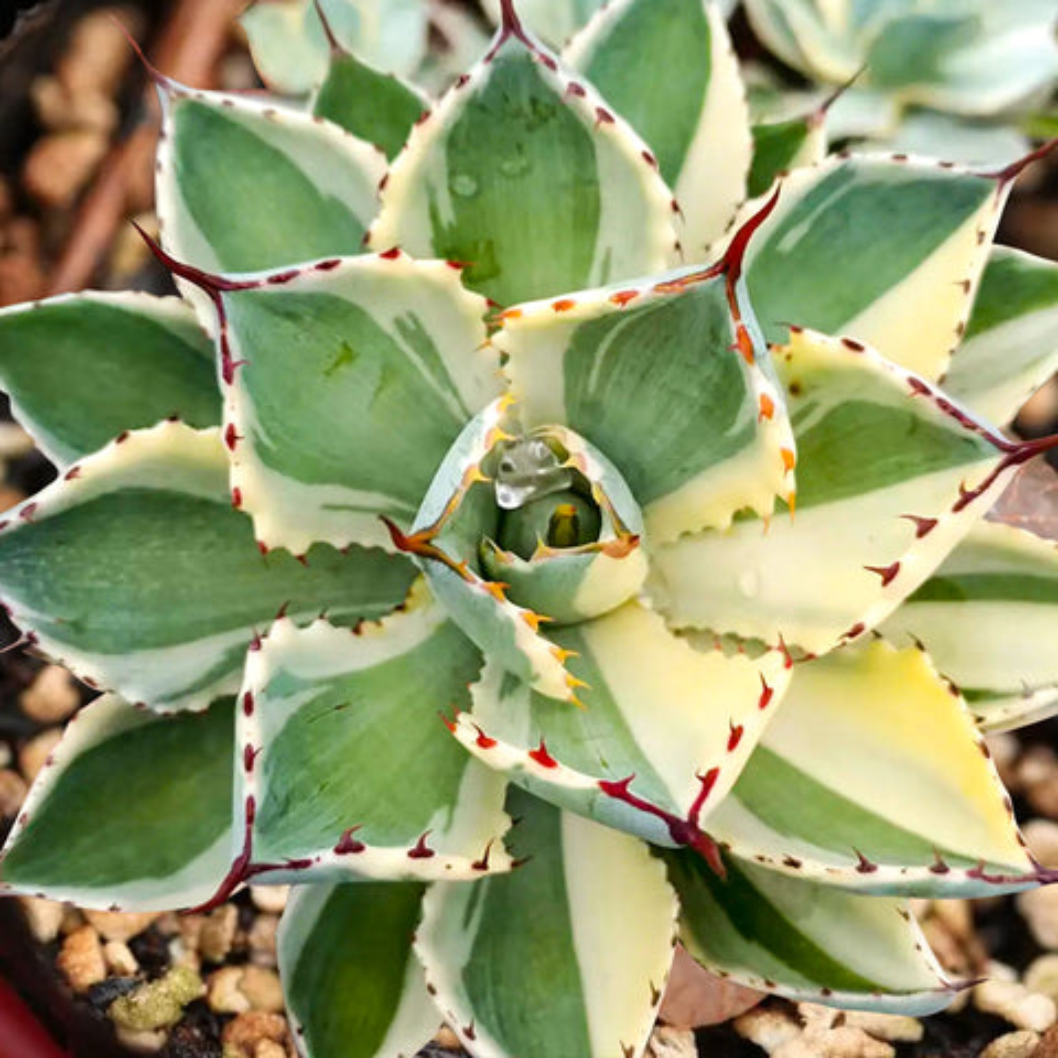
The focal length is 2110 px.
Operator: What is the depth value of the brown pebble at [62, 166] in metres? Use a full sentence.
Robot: The brown pebble at [62, 166] is at a depth of 0.323m.
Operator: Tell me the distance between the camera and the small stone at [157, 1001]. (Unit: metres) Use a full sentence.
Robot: The small stone at [157, 1001] has a depth from the camera of 0.259m.
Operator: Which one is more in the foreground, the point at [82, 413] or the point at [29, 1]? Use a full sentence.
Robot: Measured from the camera, the closer of the point at [82, 413] and the point at [29, 1] is the point at [82, 413].
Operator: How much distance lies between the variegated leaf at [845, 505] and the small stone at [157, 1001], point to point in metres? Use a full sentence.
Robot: Going straight from the variegated leaf at [845, 505] to the small stone at [157, 1001] covers 0.109m.
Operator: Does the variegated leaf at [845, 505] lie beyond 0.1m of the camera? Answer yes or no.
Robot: Yes.
